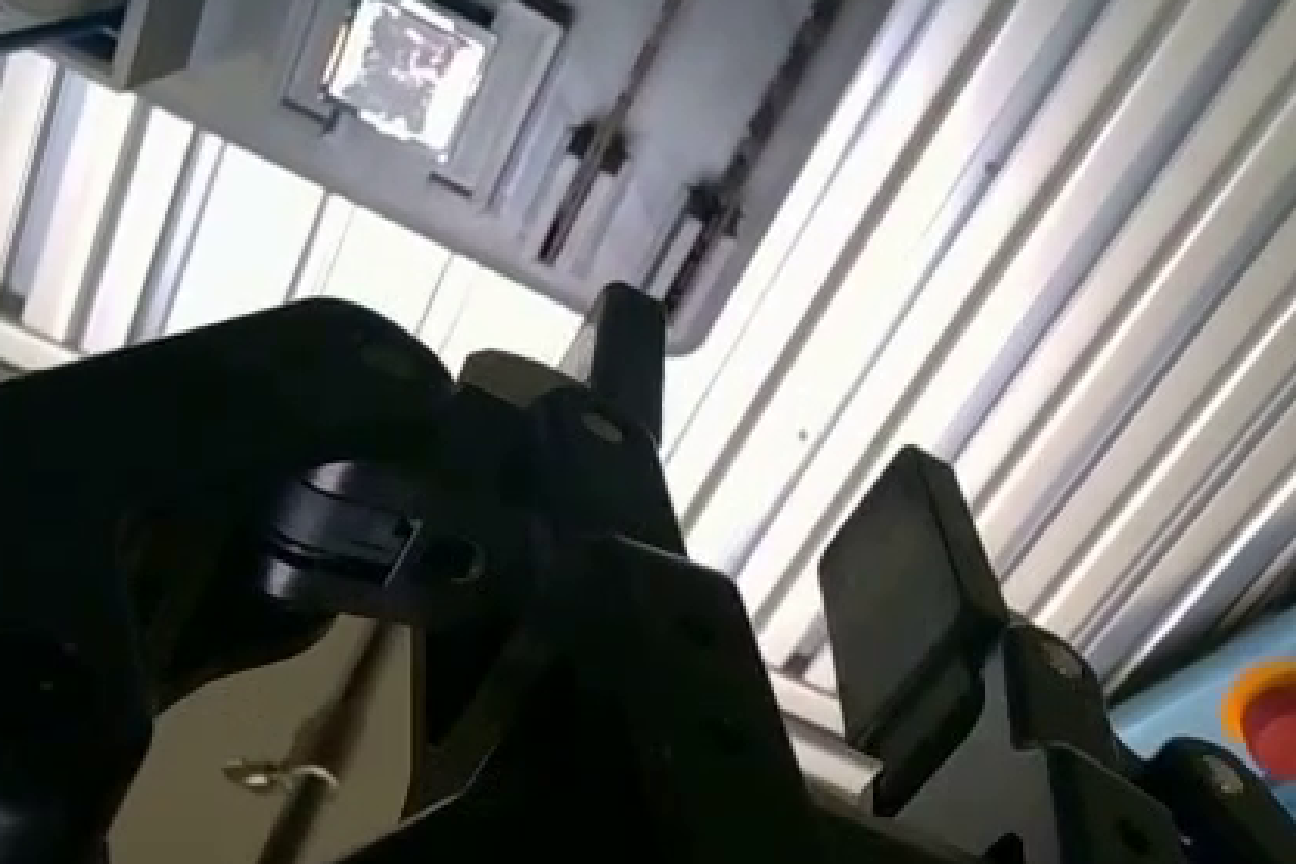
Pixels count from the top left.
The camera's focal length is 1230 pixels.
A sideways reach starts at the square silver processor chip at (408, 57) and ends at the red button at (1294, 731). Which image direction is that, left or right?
Right.
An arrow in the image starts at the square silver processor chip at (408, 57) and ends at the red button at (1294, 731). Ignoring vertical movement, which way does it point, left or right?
Right.
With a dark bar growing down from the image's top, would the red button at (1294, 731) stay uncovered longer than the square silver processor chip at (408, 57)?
Yes.
